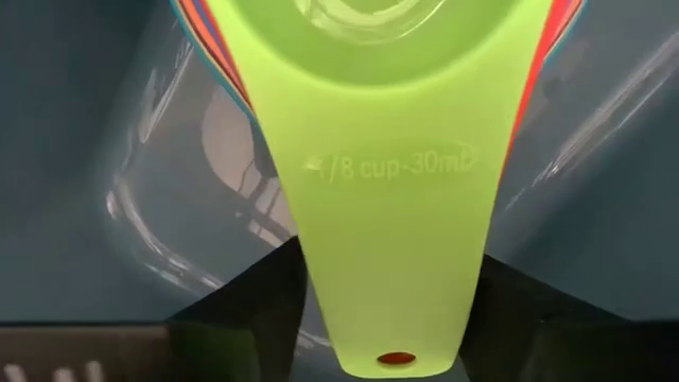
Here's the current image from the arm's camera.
> What is the depth value of the spot at pixel (201, 170)? No need to be exact.
Approximately 14 cm.
> Is the small green plastic measuring cup at (387, 180) in excess of 9 cm from the lens?
Nope.
> In terms of distance to the camera, which is greater: the spot at pixel (238, 270) or the spot at pixel (499, 334)?
The spot at pixel (238, 270).
> Compare the spot at pixel (256, 348) with the spot at pixel (178, 188): which one is closer to the camera?
The spot at pixel (256, 348).
> Camera distance of the spot at pixel (602, 212)? No need to be exact.
Approximately 12 cm.
> Please report the distance between the lens and the spot at pixel (614, 98). No need to be exact.
Approximately 12 cm.
